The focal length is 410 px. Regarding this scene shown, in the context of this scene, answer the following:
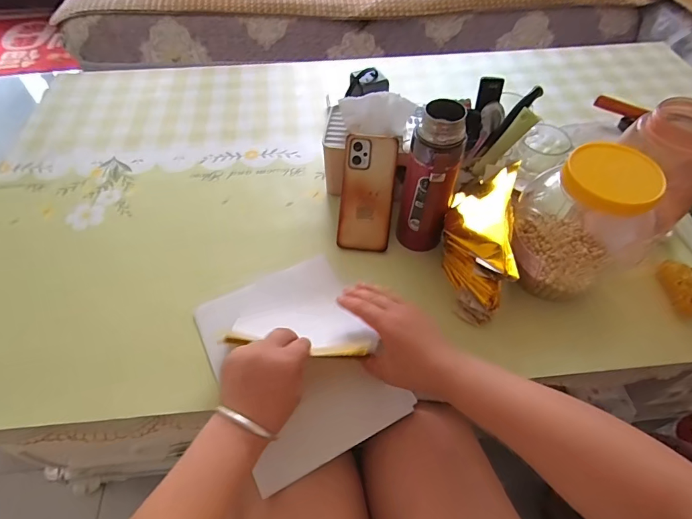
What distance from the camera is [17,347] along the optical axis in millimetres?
511

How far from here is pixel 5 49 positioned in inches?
81.14

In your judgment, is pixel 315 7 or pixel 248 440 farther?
pixel 315 7

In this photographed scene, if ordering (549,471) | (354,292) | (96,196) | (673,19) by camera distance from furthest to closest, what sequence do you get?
(673,19), (96,196), (354,292), (549,471)

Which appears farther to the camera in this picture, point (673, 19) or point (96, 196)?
point (673, 19)

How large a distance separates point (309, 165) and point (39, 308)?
17.69 inches

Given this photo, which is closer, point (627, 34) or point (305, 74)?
point (305, 74)

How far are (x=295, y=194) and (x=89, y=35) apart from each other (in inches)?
41.95

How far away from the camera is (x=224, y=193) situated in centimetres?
68.9

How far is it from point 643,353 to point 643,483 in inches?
12.11

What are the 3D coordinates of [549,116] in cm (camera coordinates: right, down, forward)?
(41.9, -29.5, 83.7)

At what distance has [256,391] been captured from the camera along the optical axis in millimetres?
381

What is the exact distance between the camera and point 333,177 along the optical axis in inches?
24.82

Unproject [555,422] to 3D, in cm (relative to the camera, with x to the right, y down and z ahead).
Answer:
(17.8, 13.9, 34.5)

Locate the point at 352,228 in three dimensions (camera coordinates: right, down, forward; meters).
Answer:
(0.009, -0.045, 0.594)

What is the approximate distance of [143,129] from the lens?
0.780 metres

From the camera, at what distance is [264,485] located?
1.418ft

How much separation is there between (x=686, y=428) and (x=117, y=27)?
5.768ft

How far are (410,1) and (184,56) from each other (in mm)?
728

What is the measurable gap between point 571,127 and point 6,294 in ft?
3.163

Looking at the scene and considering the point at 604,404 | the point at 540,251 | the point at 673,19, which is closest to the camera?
the point at 540,251

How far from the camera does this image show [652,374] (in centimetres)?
51.9

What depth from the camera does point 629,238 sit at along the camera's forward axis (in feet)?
1.599
